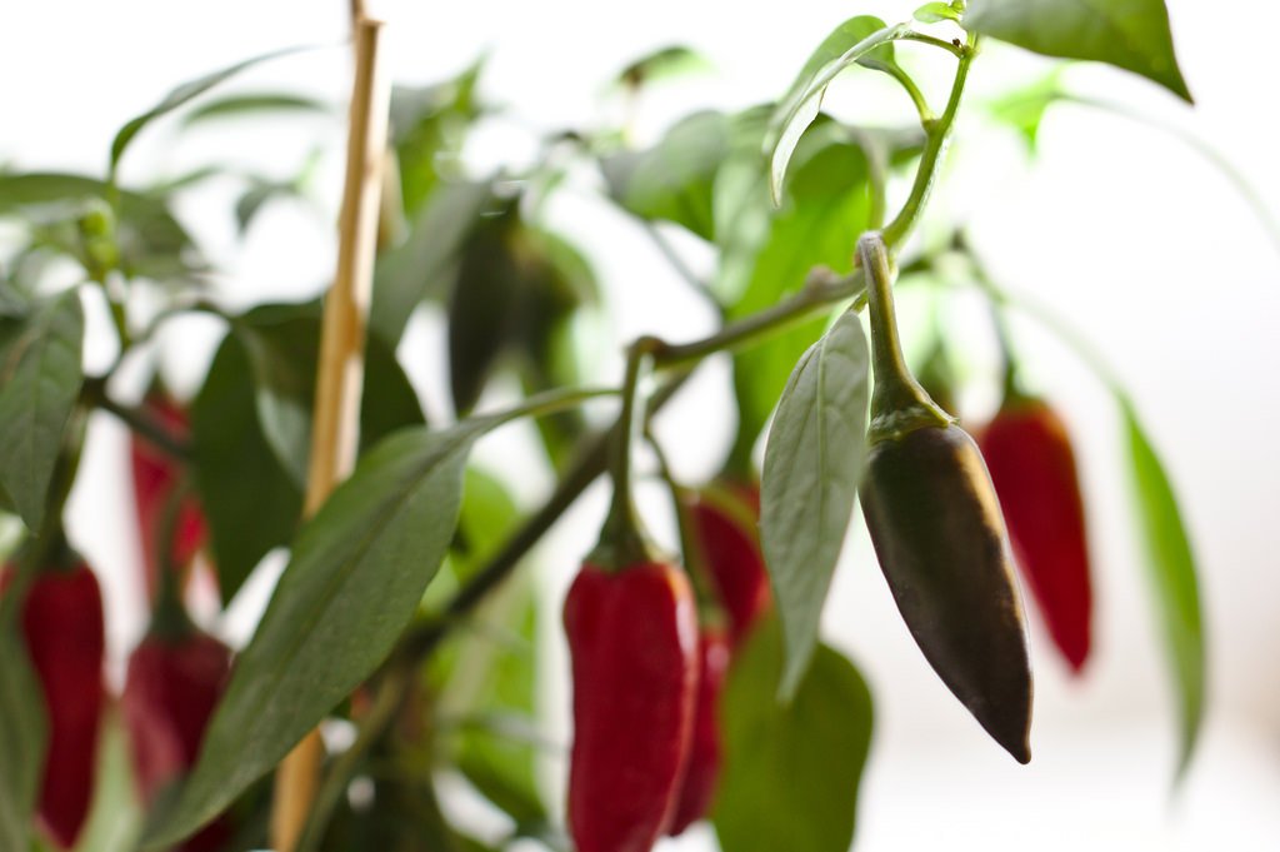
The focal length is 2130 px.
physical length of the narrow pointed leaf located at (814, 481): 45 millimeters
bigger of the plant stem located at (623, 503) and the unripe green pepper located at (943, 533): The unripe green pepper
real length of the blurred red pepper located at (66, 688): 53 millimeters
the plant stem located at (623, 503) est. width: 3 millimeters
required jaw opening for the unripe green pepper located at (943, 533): 15 millimeters
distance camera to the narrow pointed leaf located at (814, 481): 250 millimeters
